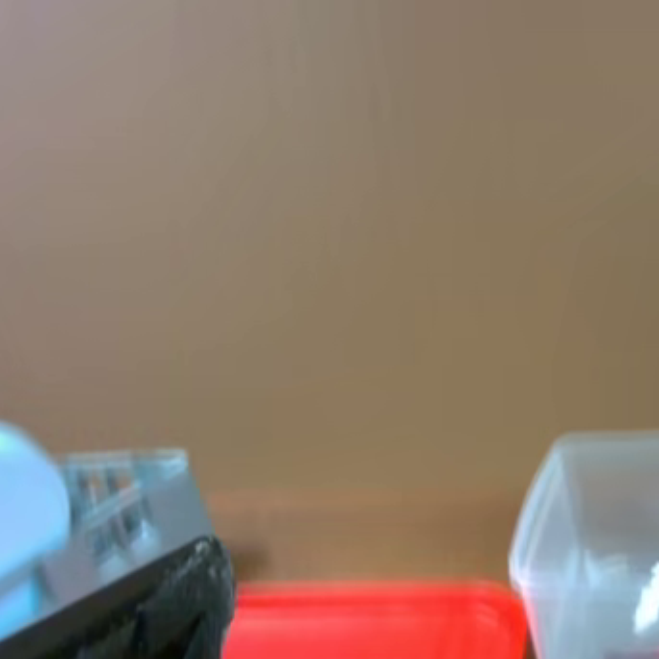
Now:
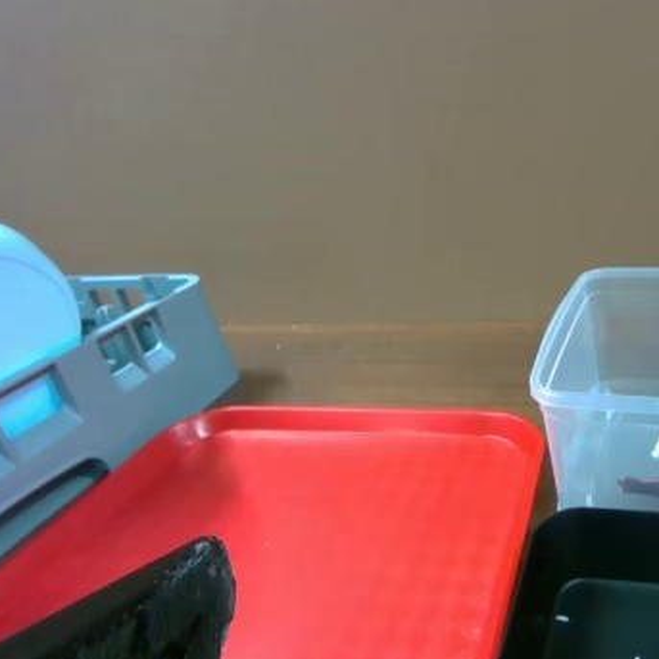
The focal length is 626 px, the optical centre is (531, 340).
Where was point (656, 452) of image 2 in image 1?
[636, 628]
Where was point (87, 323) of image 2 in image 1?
[75, 514]
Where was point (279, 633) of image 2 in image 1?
out of view
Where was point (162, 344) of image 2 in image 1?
[148, 532]
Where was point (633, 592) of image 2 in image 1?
out of view
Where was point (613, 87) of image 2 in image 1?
[575, 267]
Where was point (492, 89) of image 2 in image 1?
[466, 272]
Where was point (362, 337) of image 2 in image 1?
[346, 506]
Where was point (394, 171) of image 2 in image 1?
[377, 347]
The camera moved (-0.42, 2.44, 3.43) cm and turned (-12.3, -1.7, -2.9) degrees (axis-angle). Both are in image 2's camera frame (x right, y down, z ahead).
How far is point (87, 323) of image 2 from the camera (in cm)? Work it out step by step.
Match in image 1: (75, 514)
Lens distortion: too large to triangulate
Estimated depth ≈ 58.2 cm
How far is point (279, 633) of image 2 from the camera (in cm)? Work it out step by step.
Match in image 1: out of view, so can't triangulate
Estimated depth ≈ 31.4 cm
